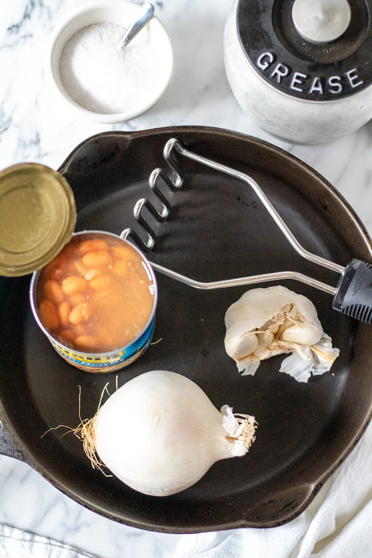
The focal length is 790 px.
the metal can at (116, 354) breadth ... 76mm
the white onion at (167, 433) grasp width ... 78mm
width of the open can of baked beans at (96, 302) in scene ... 81mm
